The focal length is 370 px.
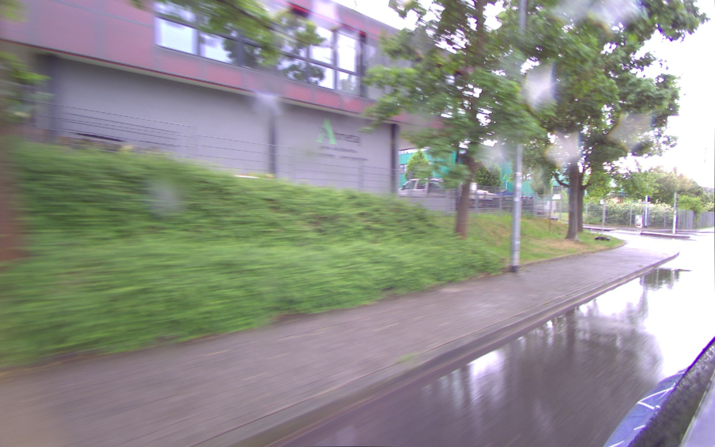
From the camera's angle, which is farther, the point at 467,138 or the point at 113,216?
the point at 467,138

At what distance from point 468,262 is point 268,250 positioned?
4.64 m

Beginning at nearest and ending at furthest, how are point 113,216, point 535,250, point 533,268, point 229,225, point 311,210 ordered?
point 113,216
point 229,225
point 311,210
point 533,268
point 535,250

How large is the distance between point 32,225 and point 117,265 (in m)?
1.40

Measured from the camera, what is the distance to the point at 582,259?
452 inches

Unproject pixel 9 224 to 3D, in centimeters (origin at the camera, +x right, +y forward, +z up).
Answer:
(-383, 413, -6)

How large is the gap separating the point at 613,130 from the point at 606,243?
500cm

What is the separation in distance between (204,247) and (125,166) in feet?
6.50

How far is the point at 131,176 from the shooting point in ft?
19.0

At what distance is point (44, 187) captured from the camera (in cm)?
462

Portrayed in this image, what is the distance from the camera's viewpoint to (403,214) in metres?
9.85

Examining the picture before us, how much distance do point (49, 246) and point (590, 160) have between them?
15.6 metres

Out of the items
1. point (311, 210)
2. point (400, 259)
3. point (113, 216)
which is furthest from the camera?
point (311, 210)

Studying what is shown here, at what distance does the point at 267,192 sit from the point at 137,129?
550 centimetres

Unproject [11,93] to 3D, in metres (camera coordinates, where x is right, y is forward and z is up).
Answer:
(-5.43, 5.89, 1.93)

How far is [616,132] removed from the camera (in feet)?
41.9

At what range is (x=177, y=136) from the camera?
10.6m

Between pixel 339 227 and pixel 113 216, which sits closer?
pixel 113 216

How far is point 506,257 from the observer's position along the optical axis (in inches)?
411

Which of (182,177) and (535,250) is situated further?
(535,250)

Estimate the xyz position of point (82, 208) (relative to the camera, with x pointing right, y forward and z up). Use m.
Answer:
(-3.52, 4.82, 0.13)

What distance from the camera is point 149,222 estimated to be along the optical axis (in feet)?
17.4

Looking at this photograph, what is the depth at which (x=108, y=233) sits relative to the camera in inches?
193
